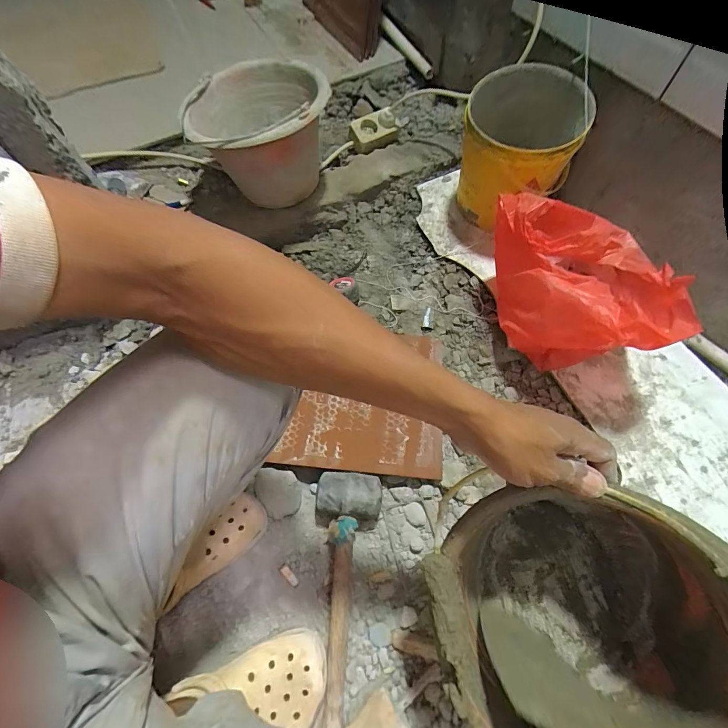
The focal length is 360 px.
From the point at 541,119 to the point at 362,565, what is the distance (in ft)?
2.62

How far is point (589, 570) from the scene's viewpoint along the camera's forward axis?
440mm

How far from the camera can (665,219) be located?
572mm

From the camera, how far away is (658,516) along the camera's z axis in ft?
0.94

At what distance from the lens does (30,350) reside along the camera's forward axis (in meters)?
0.65

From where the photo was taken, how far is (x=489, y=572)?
440mm

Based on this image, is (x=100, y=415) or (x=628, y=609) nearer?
(x=100, y=415)

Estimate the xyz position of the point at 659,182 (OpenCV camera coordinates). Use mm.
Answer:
(447, -275, 551)

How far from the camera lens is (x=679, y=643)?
0.38 m

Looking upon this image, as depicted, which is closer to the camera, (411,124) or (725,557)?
(725,557)

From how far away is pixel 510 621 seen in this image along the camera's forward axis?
1.310ft

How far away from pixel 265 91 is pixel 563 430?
0.79 m

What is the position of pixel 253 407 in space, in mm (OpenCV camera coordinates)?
(-84, 33, 277)

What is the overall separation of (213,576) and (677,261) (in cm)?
85.1

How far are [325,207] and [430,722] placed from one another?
2.761 ft

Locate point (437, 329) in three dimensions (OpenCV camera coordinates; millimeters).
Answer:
(139, -66, 689)

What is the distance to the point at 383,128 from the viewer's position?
30.61 inches

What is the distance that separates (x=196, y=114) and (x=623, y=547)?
36.21 inches

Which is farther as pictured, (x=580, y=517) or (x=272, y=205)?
(x=272, y=205)

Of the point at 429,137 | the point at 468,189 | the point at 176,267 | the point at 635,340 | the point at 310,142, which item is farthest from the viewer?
the point at 429,137

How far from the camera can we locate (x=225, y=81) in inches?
26.41

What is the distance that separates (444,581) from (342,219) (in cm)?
68.3

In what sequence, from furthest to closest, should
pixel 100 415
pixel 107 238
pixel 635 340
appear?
1. pixel 635 340
2. pixel 100 415
3. pixel 107 238
